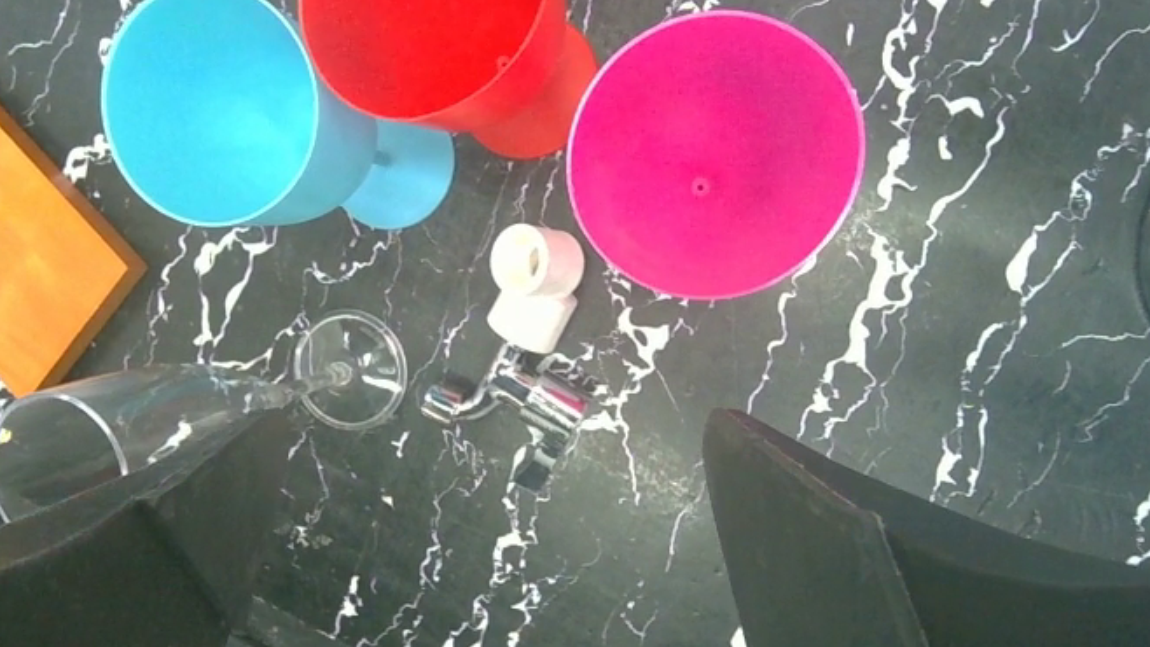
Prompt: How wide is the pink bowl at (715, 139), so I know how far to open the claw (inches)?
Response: around 3.3 inches

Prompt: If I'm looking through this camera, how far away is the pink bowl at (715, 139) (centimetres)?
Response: around 29.7 centimetres

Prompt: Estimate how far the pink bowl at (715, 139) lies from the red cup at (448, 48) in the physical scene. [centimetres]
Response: around 11.4 centimetres

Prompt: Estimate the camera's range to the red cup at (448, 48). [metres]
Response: around 0.311 metres

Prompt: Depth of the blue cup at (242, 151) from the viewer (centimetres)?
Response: around 31.6 centimetres

